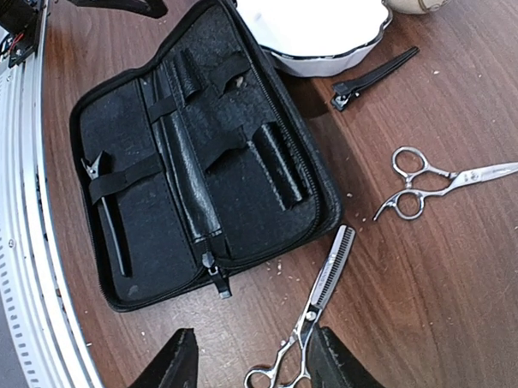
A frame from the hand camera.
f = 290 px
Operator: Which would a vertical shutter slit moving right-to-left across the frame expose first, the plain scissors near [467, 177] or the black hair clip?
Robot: the plain scissors
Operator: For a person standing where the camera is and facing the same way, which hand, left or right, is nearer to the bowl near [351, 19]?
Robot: right
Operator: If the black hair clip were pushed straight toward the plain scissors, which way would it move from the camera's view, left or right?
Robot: right
